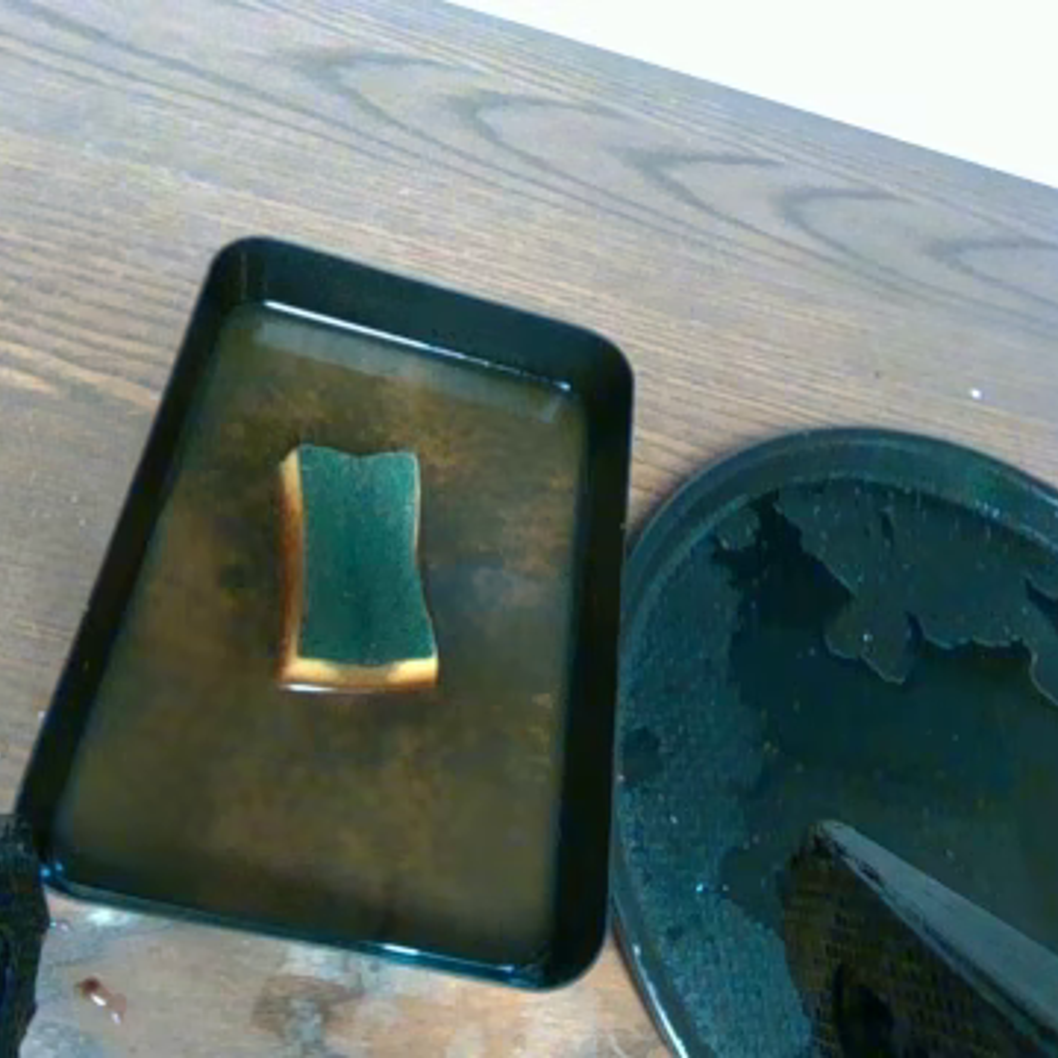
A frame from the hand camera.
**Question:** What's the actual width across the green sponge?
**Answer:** 4.7 cm

